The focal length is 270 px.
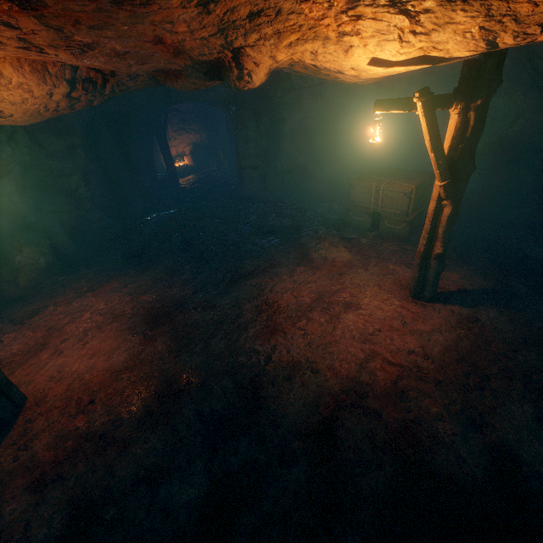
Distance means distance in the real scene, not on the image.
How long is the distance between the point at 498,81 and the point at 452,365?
15.3ft

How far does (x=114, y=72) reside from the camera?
5.45m

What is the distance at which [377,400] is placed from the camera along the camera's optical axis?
4.62 meters

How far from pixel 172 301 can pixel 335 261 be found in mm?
4831

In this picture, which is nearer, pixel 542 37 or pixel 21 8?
pixel 21 8

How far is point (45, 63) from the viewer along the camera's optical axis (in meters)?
4.65

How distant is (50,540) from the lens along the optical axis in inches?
137

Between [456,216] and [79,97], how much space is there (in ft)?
26.6

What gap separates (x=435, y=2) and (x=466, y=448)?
17.8ft

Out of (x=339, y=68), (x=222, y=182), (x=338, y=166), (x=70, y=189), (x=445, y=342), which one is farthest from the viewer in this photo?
(x=222, y=182)

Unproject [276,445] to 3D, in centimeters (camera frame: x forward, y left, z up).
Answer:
(416, -7, -267)

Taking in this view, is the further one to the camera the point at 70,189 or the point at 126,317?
the point at 70,189

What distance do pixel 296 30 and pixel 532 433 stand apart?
652cm

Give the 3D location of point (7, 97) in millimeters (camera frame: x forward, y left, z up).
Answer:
(5094, 4958, 3255)

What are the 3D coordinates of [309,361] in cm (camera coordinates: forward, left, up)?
(535, -74, -176)

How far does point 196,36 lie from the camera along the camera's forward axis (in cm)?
357

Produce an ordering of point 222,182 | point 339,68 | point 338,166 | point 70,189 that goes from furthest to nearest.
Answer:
point 222,182
point 338,166
point 70,189
point 339,68

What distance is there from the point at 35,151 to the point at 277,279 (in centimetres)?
931

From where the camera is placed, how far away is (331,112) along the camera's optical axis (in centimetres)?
1157

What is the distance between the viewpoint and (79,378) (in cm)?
556

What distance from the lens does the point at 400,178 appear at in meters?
8.93

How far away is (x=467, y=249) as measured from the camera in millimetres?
8078

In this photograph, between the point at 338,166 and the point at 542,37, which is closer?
the point at 542,37
